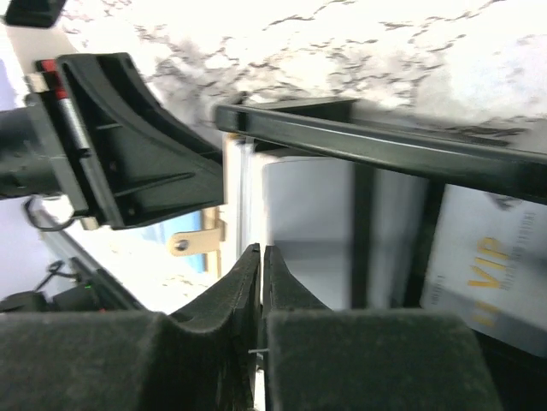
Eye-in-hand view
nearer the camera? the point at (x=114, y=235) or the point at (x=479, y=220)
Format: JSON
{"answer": "point at (x=479, y=220)"}
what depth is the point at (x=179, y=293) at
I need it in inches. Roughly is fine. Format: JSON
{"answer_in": 15}
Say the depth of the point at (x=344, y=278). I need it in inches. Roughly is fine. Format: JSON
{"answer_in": 6}
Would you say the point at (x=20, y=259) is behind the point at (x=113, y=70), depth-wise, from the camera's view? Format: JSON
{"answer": true}
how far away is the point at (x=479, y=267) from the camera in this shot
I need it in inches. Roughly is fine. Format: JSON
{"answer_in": 6}
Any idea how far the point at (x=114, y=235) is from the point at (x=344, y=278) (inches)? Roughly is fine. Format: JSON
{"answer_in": 16}
